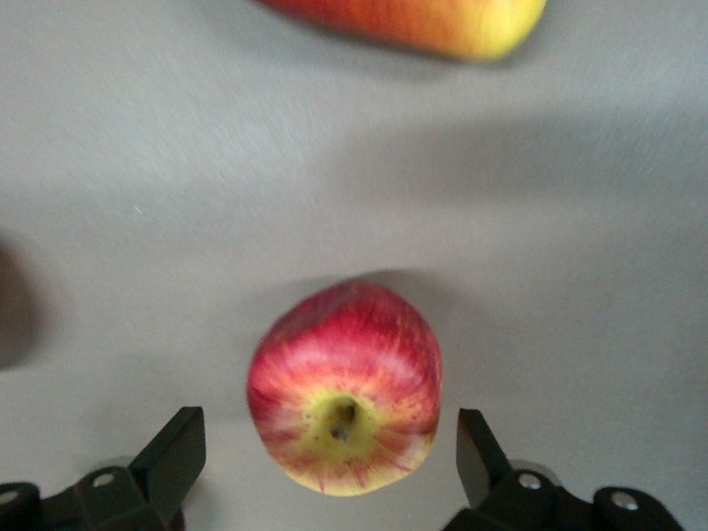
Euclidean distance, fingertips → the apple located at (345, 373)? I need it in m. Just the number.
0.046
